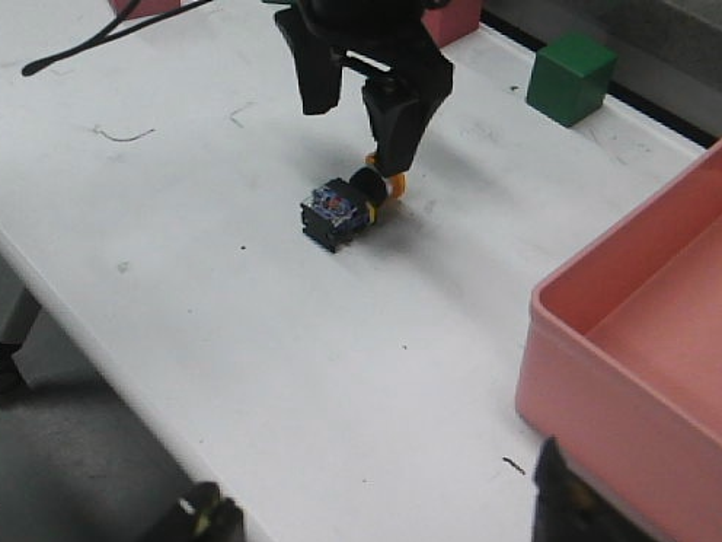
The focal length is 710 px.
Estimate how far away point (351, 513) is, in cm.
39.2
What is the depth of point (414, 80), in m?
0.407
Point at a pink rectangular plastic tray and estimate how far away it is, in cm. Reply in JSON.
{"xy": [683, 357], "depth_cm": 45.9}
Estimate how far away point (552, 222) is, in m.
0.536
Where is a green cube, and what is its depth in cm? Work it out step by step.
Position in the image: (572, 69)
Endpoints: (533, 67), (606, 91)
Apparent size = √((606 - 533)² + (91 - 67)²) = 77 px
Actual size ≈ 6.5 cm
Depth = focal length × actual size / apparent size = 710 × 6.5 / 77 = 59.9 cm
